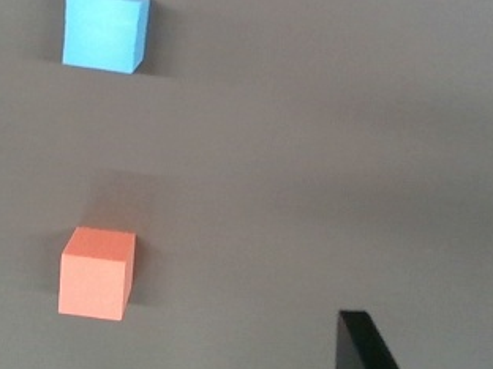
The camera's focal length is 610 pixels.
[request] For a two-finger grasp, how wide is the orange block?
[reply] Probably around 6.8 centimeters.
